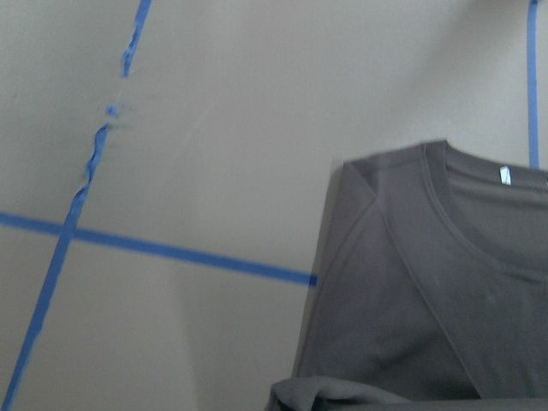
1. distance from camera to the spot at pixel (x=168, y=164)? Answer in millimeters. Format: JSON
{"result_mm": 342}
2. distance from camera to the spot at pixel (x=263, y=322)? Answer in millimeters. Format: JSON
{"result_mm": 315}
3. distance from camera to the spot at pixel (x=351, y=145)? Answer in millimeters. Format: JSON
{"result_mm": 367}
